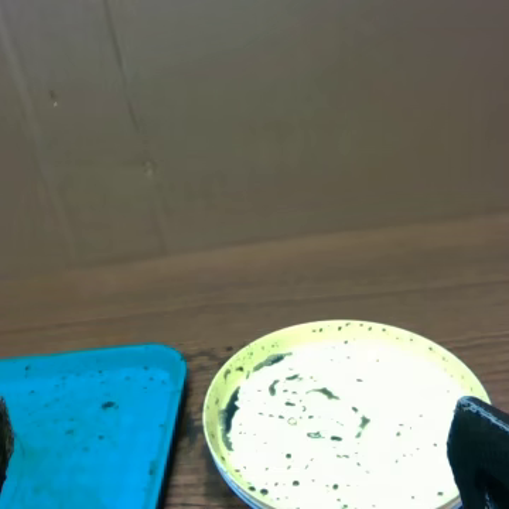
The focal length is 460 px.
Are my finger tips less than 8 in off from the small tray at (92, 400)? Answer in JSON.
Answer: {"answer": false}
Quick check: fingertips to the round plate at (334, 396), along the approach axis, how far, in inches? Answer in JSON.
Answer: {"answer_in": 7.4}
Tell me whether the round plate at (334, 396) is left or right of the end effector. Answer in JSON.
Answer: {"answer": "right"}
